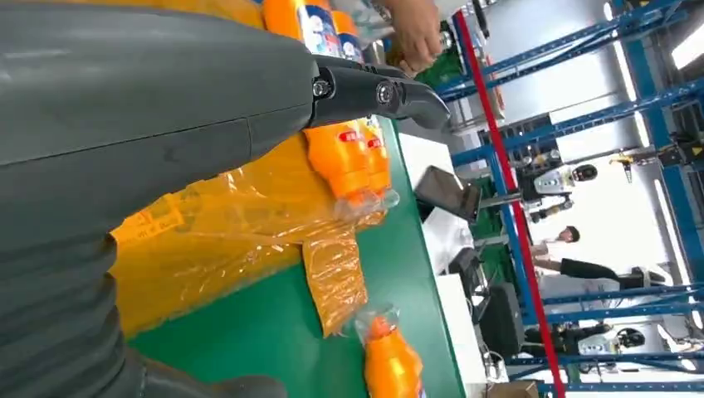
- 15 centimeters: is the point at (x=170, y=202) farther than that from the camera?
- yep
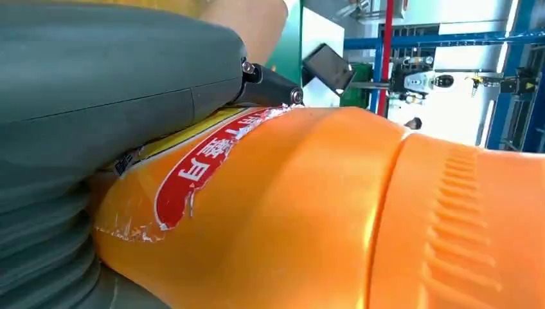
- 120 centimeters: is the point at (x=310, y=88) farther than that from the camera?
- nope
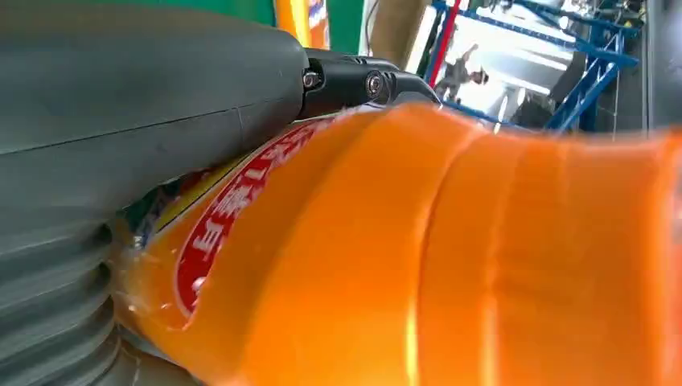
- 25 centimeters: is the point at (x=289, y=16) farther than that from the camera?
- yep
